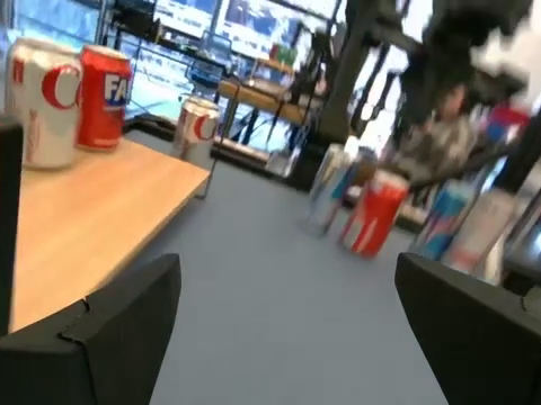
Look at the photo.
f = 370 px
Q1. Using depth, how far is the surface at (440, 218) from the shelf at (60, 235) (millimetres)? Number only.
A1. 555

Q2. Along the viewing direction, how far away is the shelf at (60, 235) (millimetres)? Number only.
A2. 298

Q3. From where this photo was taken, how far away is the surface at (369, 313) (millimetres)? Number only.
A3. 444

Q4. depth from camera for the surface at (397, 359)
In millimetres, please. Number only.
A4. 380

